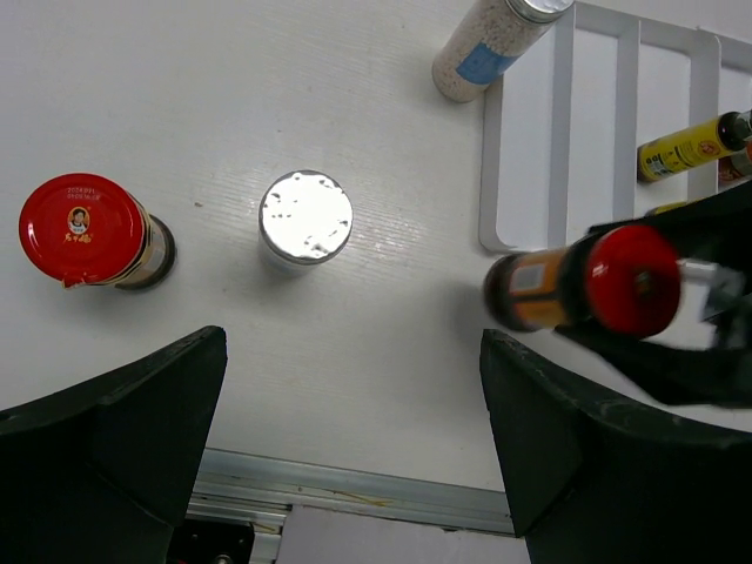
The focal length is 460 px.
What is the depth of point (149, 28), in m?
0.408
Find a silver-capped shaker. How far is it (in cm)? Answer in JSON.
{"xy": [304, 217], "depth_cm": 28.4}
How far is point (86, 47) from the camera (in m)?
0.395
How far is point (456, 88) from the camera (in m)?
0.451
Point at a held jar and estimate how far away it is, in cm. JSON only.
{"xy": [588, 282], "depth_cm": 26.1}
